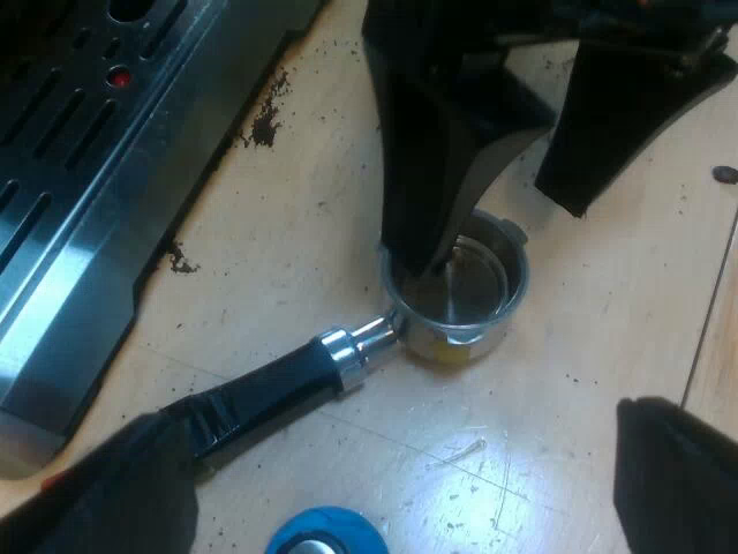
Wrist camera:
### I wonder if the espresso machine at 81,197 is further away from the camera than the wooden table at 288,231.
No.

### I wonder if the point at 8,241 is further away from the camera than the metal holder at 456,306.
No.

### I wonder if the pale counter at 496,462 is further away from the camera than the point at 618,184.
No.

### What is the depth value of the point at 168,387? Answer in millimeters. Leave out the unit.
306

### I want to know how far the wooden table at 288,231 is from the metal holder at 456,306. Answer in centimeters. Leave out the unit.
8.9

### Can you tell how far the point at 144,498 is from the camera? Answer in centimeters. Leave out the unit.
10.0

